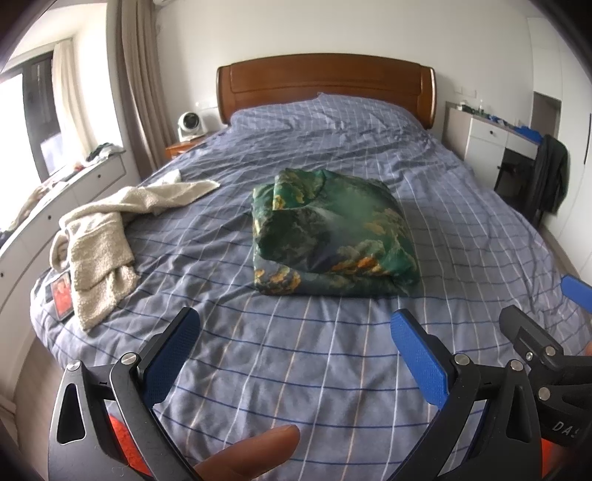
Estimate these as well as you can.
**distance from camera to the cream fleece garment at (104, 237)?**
16.5 inches

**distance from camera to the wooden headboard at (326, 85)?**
55.8 inches

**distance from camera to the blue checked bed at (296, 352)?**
11.4 inches

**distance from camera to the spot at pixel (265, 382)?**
10.0 inches

